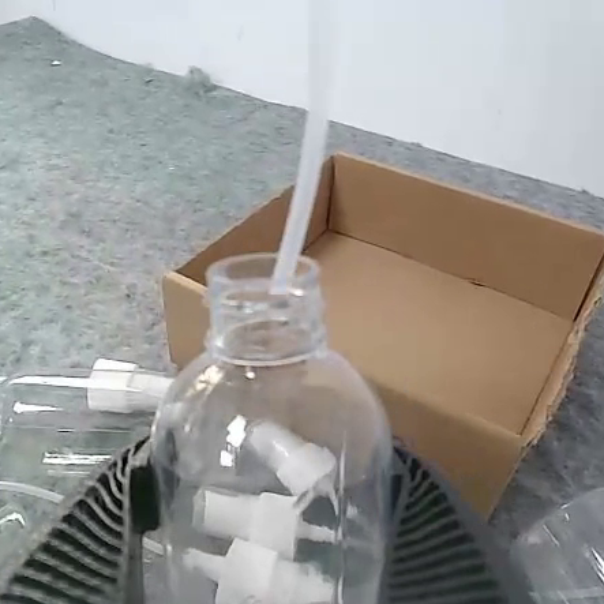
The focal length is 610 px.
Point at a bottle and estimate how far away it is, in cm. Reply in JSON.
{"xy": [272, 439], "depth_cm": 10.6}
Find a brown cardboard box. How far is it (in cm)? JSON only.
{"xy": [462, 293], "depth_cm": 34.6}
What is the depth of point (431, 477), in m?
0.11
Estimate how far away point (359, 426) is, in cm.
11.2
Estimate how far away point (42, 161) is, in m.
0.45
